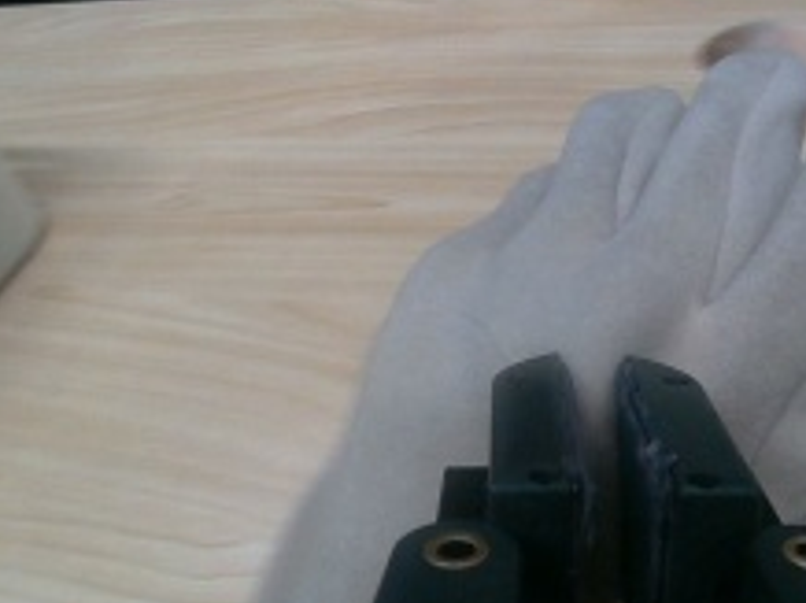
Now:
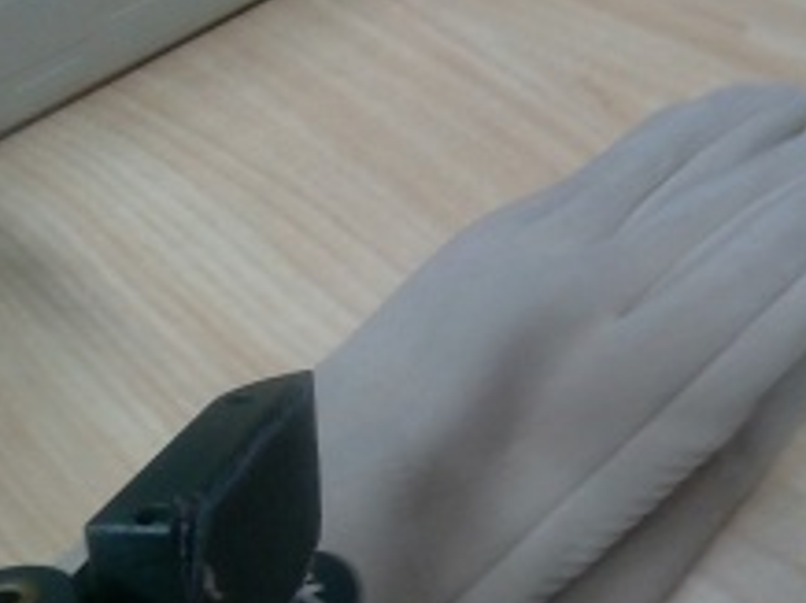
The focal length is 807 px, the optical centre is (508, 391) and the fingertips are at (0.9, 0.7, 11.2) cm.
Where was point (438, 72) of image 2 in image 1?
[148, 350]
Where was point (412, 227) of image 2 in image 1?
[192, 502]
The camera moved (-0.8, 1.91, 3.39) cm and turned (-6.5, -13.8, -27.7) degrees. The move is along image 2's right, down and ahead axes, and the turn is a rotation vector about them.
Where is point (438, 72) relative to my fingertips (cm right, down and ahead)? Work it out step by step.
In image 1: (148, 350)
Lens distortion: small
Corrected for the turn = (148, 350) rotated by (6.5, 13.8, 27.7) degrees = (428, 155)
Disparity in y = 155 - 72 = 83 px
Pixels from centre = 155 - 391 = -236 px
Depth = (focal length * move down - pixels from centre * move ahead) / disparity = (807 * 1.91 - (-236) * 3.39) / 83 = (1541.37 - (-800.04)) / 83 = 2341.41 / 83 = 28.2 cm
Right of the camera = (x - centre x) * depth / focal length = (438 - 508) * 28.2 / 807 = -2.4 cm
Down from the camera = (y - centre y) * depth / focal length = (72 - 391) * 28.2 / 807 = -11.1 cm
Offset = (right, down, depth) - fingertips = (-2.4, -11.1, 28.2) - (0.9, 0.7, 11.2) = (-3.3, -11.8, 17.0) cm
If I closed now, would that point be between the fingertips? no
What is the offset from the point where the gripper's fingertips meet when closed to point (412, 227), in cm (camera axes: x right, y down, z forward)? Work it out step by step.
In image 1: (192, 502)
Lens distortion: small
Corrected for the turn = (192, 502) rotated by (6.5, 13.8, 27.7) degrees = (401, 304)
Disparity in y = 304 - 227 = 77 px
Pixels from centre = 304 - 391 = -87 px
Depth = (focal length * move down - pixels from centre * move ahead) / disparity = (807 * 1.91 - (-87) * 3.39) / 77 = (1541.37 - (-294.93)) / 77 = 1836.3 / 77 = 23.8 cm
Right of the camera = (x - centre x) * depth / focal length = (412 - 508) * 23.8 / 807 = -2.8 cm
Down from the camera = (y - centre y) * depth / focal length = (227 - 391) * 23.8 / 807 = -4.8 cm
Offset = (right, down, depth) - fingertips = (-2.8, -4.8, 23.8) - (0.9, 0.7, 11.2) = (-3.7, -5.5, 12.6) cm
If I closed now, would that point be between the fingertips? no
